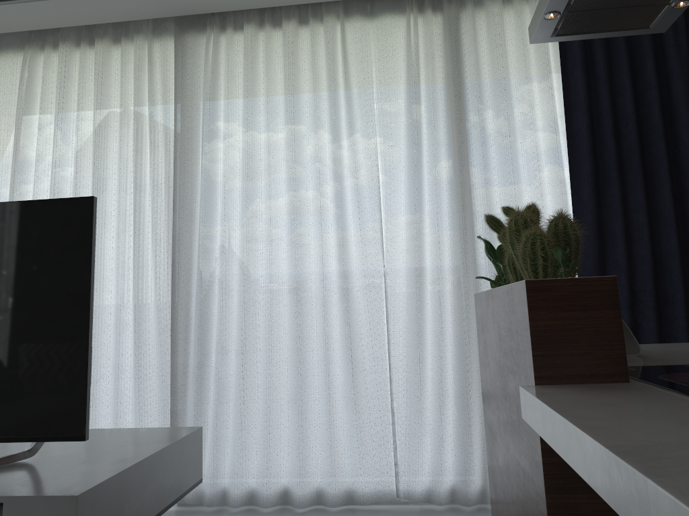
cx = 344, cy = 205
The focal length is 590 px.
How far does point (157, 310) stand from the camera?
3.11 meters

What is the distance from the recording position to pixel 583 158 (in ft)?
9.47

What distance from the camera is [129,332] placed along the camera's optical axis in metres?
3.13

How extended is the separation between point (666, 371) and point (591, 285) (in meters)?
0.29

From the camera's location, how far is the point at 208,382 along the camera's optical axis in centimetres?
300

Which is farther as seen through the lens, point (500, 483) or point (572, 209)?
point (572, 209)

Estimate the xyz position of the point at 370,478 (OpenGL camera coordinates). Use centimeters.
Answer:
(12, -129, -281)

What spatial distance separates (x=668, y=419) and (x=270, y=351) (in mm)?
2365

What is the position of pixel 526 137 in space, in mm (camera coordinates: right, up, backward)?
(928, 345, -3031)

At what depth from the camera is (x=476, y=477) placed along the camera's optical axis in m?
2.76

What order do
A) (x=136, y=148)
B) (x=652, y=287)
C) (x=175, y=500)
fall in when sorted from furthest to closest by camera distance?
(x=136, y=148) → (x=652, y=287) → (x=175, y=500)

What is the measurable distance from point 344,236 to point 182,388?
113 cm

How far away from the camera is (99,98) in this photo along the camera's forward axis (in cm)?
331

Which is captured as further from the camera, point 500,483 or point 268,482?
point 268,482

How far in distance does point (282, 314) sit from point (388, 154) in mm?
988

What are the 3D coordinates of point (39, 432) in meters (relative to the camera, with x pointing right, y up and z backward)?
(-0.87, -0.65, -1.69)

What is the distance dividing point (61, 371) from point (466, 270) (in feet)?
6.05

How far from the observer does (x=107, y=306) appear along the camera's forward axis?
316 centimetres

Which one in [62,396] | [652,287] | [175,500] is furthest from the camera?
[652,287]

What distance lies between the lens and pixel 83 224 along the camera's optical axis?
1779mm

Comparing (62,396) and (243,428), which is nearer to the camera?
(62,396)

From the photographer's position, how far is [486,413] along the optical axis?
2018 mm

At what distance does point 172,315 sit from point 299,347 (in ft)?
2.25
